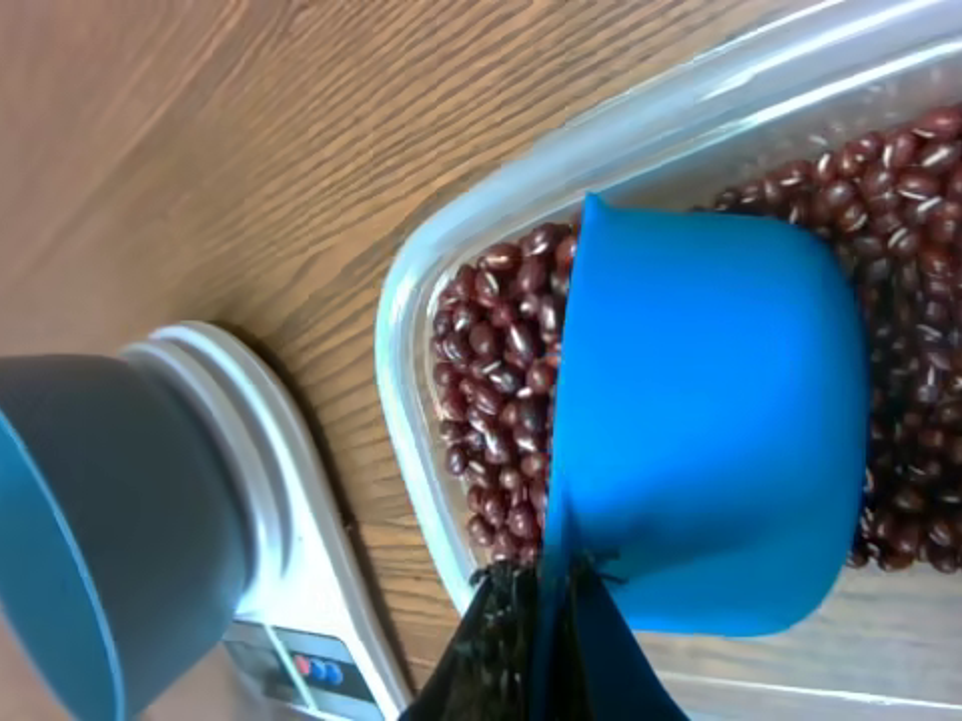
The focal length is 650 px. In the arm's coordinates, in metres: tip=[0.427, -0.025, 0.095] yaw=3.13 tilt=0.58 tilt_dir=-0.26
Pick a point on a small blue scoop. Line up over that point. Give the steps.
Small blue scoop: pixel (714, 401)
Spot straight below the gripper: (762, 393)
Error right in the image ≈ 0.013 m, ignoring height (the point only appears left of the landing spot because of the viewpoint)
Error up in the image ≈ 0.025 m
Image right, in the arm's axes = (cos(yaw), sin(yaw)) = (cos(3.13), sin(3.13)) = (-1.000, 0.012)
Image up, in the arm's axes = (-sin(yaw), cos(yaw)) = (-0.012, -1.000)
Move = error right × image right + error up × image up = 0.013 × (-1.000, 0.012) + 0.025 × (-0.012, -1.000) = (-0.013, -0.025) m
Target = tip + move = (0.427, -0.025) + (-0.013, -0.025) = (0.414, -0.050) m
Distance to move = √((-0.013)² + (-0.025)²) = 0.028 m
Lined up before moving (within 0.02 m)? 0.028 ≥ 0.02, so no
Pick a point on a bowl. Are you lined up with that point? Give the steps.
Bowl: pixel (87, 499)
Spot straight below the gripper: (762, 393)
Error right in the image ≈ -0.197 m
Error up in the image ≈ -0.050 m
Image right, in the arm's axes = (cos(yaw), sin(yaw)) = (cos(3.13), sin(3.13)) = (-1.000, 0.012)
Image up, in the arm's axes = (-sin(yaw), cos(yaw)) = (-0.012, -1.000)
Move = error right × image right + error up × image up = -0.197 × (-1.000, 0.012) + (-0.050) × (-0.012, -1.000) = (0.198, 0.048) m
Target = tip + move = (0.427, -0.025) + (0.198, 0.048) = (0.625, 0.023) m
Distance to move = √(0.198² + 0.048²) = 0.204 m
Lined up (within 0.02 m)? 0.204 ≥ 0.02, so no
